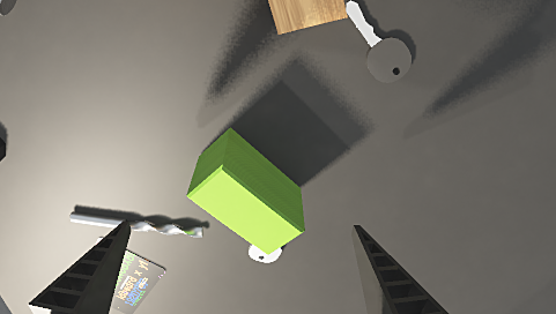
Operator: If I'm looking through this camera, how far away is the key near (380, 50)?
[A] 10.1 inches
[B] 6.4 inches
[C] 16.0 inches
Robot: B
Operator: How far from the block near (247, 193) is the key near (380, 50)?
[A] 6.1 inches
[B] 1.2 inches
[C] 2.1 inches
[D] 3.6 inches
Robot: D
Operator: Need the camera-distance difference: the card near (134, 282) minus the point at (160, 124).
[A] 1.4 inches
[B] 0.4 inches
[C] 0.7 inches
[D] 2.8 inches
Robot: D
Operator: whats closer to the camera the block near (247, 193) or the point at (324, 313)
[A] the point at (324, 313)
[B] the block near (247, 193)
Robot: B
